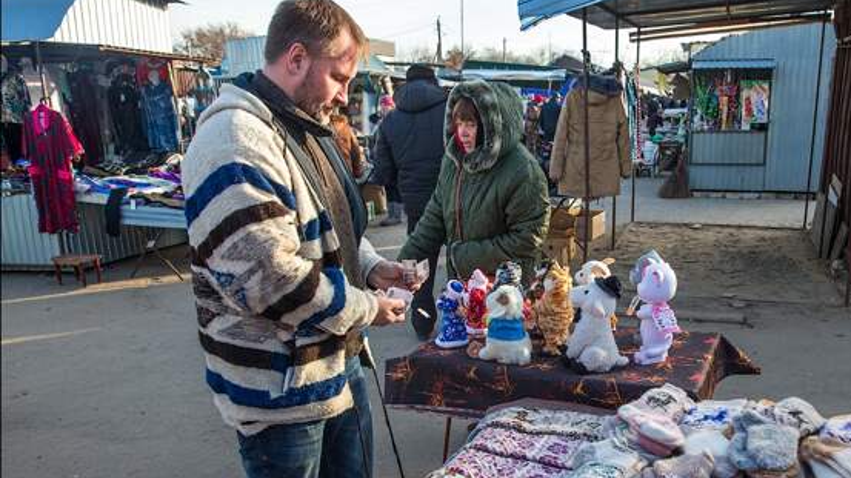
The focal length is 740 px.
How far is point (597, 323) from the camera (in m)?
2.779
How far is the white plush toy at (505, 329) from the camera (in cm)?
287.1
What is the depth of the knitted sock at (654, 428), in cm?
213.5
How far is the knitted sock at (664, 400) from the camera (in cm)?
237.3
